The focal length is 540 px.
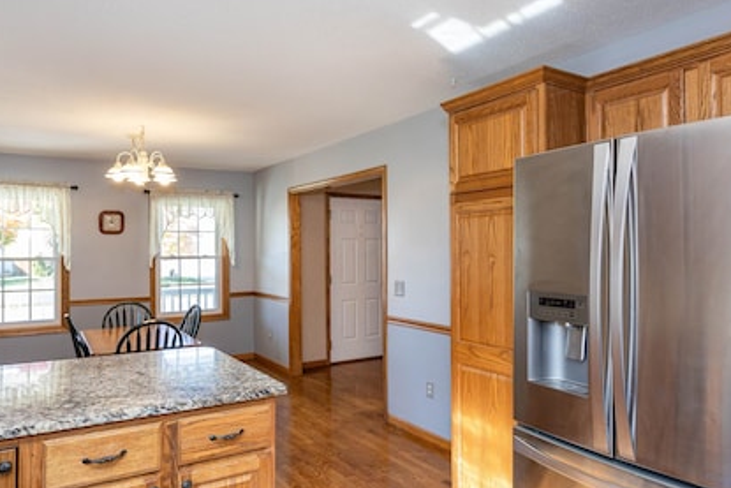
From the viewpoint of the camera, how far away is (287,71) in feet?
10.3

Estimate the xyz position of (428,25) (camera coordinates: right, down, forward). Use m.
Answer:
(0.29, -0.98, 2.53)

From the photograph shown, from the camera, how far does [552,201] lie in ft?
6.86

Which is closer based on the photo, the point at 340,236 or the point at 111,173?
the point at 111,173

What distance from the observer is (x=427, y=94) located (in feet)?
11.8

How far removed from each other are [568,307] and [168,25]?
2.10 m

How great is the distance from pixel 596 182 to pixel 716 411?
810 millimetres

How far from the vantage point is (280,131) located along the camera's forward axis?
459 cm

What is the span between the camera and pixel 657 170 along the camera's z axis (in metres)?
1.74

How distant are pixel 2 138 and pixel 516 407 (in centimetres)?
487

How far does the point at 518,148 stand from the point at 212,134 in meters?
2.98

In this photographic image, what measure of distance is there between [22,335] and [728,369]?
6.00m

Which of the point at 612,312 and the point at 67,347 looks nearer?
the point at 612,312

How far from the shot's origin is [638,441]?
1.73 m

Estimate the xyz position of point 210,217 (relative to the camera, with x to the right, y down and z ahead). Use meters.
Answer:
(-1.87, -0.31, 6.54)

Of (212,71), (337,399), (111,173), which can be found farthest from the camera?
(337,399)

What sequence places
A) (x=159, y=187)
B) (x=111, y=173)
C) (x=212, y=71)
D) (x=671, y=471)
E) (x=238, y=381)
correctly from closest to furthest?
(x=671, y=471) → (x=238, y=381) → (x=212, y=71) → (x=111, y=173) → (x=159, y=187)

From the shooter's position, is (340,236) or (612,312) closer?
(612,312)

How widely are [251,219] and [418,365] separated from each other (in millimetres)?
3540

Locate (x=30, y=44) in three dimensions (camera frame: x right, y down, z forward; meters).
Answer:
(-1.64, -0.97, 2.70)

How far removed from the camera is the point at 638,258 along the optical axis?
5.78ft

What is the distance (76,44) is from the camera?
270 cm

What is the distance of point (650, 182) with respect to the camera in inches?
68.9
